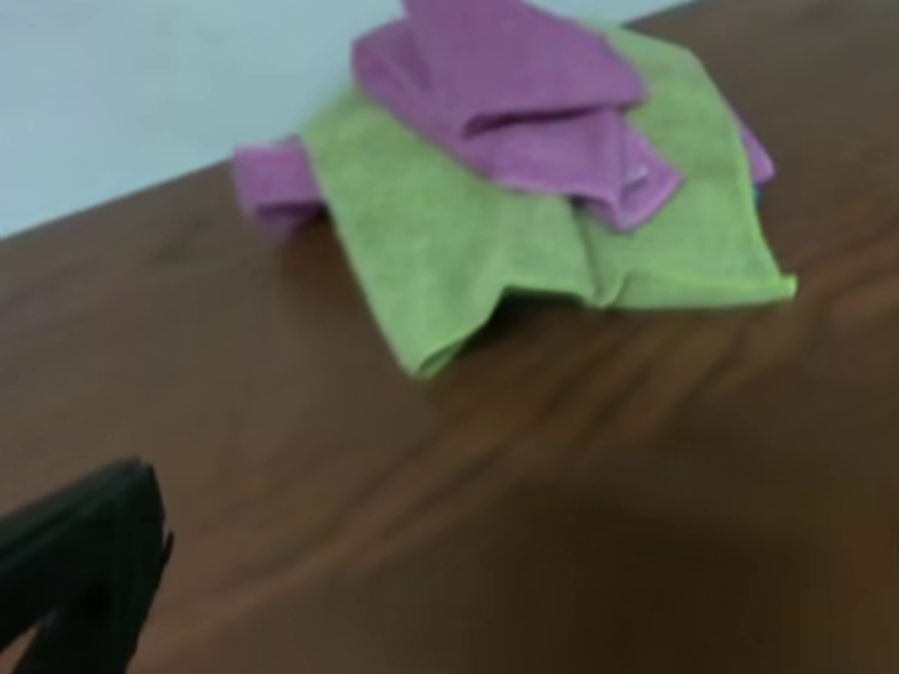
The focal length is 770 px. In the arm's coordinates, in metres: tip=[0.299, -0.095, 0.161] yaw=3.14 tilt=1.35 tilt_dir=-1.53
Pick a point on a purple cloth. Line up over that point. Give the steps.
Purple cloth: pixel (502, 81)
Spot straight below the gripper: below the picture
Gap right in the picture ≈ -0.029 m
Gap up in the picture ≈ 0.289 m
Picture right, in the arm's axes = (cos(yaw), sin(yaw)) = (cos(3.14), sin(3.14)) = (-1.000, 0.002)
Picture up, in the arm's axes = (-sin(yaw), cos(yaw)) = (-0.002, -1.000)
Move = gap right × picture right + gap up × picture up = -0.029 × (-1.000, 0.002) + 0.289 × (-0.002, -1.000) = (0.028, -0.289) m
New position = tip + move = (0.299, -0.095) + (0.028, -0.289) = (0.327, -0.384) m
Length of the move = √(0.028² + (-0.289)²) = 0.290 m
Lined up before moving (within 0.02 m)? 0.290 ≥ 0.02, so no
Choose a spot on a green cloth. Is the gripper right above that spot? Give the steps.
Green cloth: pixel (455, 242)
Spot straight below the gripper: below the picture
Gap right in the picture ≈ -0.062 m
Gap up in the picture ≈ 0.236 m
Picture right, in the arm's axes = (cos(yaw), sin(yaw)) = (cos(3.14), sin(3.14)) = (-1.000, 0.002)
Picture up, in the arm's axes = (-sin(yaw), cos(yaw)) = (-0.002, -1.000)
Move = gap right × picture right + gap up × picture up = -0.062 × (-1.000, 0.002) + 0.236 × (-0.002, -1.000) = (0.062, -0.236) m
New position = tip + move = (0.299, -0.095) + (0.062, -0.236) = (0.361, -0.331) m
Length of the move = √(0.062² + (-0.236)²) = 0.244 m
Lined up (within 0.02 m)? 0.244 ≥ 0.02, so no
